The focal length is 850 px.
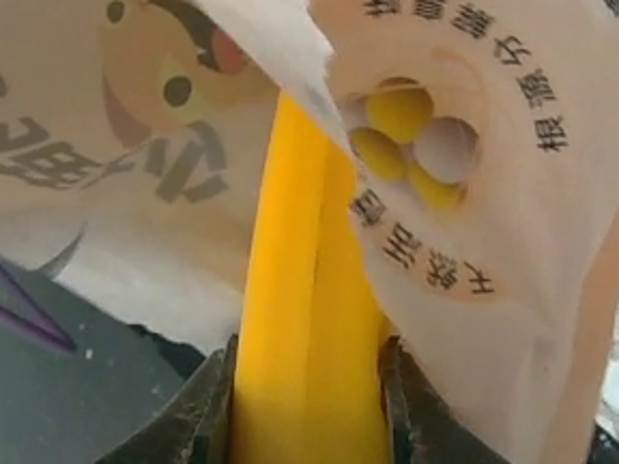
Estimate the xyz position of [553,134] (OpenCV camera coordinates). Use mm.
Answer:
(36, -14, 124)

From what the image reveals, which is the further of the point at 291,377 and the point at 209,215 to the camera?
the point at 209,215

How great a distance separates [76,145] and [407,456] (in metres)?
0.071

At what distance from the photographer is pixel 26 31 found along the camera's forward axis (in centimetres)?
12.0

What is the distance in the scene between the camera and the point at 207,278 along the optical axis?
14.3 cm

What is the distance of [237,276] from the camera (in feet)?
0.470

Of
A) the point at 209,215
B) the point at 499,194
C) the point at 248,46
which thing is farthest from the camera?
the point at 209,215

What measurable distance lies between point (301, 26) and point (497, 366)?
0.059m

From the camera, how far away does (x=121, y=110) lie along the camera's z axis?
13.5 cm

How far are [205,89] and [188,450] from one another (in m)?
0.066

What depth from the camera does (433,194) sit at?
12.0cm

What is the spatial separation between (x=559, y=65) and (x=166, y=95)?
6.2 centimetres

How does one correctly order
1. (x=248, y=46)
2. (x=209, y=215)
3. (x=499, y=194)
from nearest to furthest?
(x=248, y=46) < (x=499, y=194) < (x=209, y=215)

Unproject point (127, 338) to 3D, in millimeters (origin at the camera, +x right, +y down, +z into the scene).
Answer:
(-99, 59, 468)

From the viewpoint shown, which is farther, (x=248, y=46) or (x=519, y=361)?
(x=519, y=361)

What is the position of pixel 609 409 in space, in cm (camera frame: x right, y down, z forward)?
(11.3, 6.7, 31.2)

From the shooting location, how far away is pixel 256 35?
9.9 centimetres

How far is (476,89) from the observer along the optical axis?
12.1 centimetres

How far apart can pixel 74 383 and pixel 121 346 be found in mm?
65

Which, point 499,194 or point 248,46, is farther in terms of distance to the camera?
point 499,194

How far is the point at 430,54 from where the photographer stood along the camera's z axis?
0.120 meters

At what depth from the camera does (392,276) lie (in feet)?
0.377

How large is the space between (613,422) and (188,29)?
0.809 ft
